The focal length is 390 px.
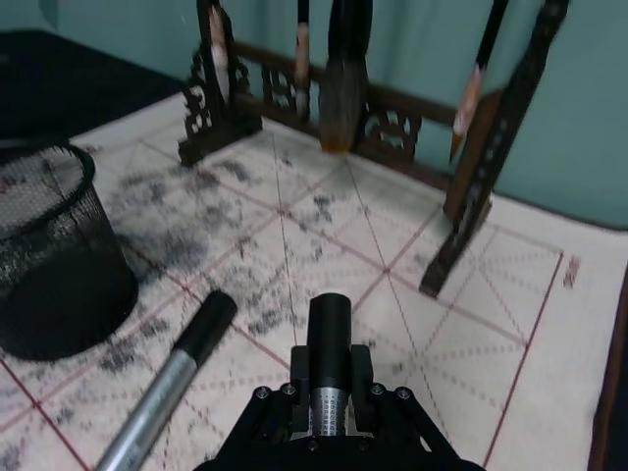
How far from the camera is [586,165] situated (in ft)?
0.985

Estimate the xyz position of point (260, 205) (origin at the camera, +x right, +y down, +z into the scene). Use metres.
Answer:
(-0.043, -0.025, 0.325)

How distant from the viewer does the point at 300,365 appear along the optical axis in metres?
0.154

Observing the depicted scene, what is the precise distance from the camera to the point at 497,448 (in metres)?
0.190

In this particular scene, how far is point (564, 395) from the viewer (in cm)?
20.9

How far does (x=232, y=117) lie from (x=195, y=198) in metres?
0.097

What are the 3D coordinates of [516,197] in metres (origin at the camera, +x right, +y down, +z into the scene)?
(0.182, -0.034, 0.341)

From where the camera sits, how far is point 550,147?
0.308 meters

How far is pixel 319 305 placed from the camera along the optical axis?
0.565ft

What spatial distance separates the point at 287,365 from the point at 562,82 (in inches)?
11.03

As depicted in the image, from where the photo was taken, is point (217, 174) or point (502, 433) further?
point (217, 174)

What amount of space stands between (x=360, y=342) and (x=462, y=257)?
110 millimetres

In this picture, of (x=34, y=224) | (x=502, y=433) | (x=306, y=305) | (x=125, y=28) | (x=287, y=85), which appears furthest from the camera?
(x=125, y=28)

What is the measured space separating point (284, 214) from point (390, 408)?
0.202m

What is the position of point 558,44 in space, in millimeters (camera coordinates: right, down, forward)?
(176, -136, 273)

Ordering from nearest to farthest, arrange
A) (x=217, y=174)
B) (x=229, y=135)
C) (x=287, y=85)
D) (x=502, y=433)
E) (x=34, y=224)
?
(x=34, y=224), (x=502, y=433), (x=287, y=85), (x=217, y=174), (x=229, y=135)

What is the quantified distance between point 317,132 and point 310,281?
0.118 meters

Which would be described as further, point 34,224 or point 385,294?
point 385,294

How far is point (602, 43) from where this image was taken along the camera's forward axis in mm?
259

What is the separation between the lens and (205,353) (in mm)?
218

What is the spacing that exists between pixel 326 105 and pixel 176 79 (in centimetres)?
34.5

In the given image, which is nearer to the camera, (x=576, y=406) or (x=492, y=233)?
(x=576, y=406)

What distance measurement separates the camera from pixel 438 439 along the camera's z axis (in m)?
0.121
